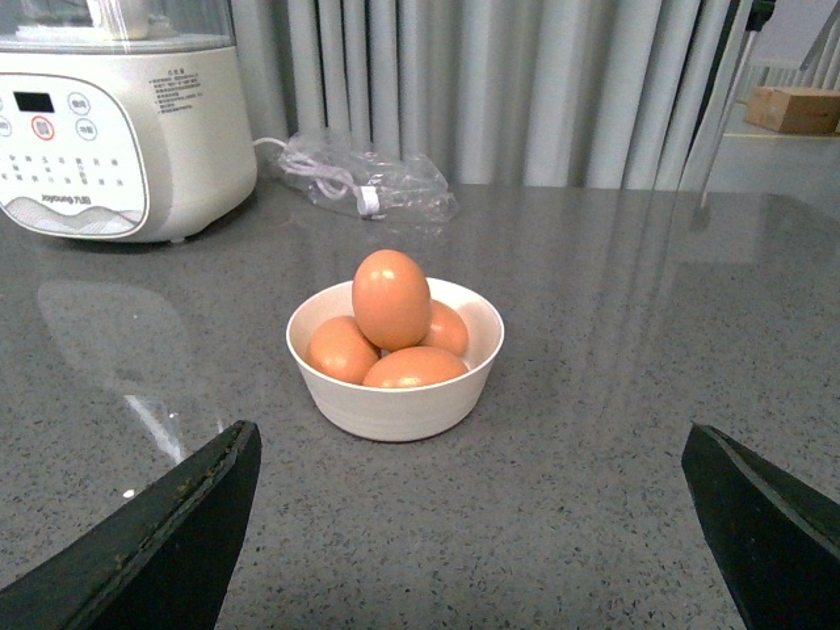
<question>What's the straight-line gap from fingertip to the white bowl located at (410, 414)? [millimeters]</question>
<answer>I'd put it at 154 mm.</answer>
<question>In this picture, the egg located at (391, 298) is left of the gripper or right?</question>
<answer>I'm going with left.</answer>
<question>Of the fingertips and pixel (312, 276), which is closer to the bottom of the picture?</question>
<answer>The fingertips are closer to the bottom edge than pixel (312, 276).</answer>
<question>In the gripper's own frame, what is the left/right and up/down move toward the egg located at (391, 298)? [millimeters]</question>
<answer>Go 23 mm left and 52 mm down.</answer>
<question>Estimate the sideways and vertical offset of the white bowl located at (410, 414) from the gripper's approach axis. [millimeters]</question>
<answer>Shift 14 mm left and 95 mm down.</answer>
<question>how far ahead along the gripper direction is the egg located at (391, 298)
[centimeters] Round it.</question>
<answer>Around 16 cm to go.</answer>
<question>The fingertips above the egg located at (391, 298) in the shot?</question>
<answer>No.</answer>
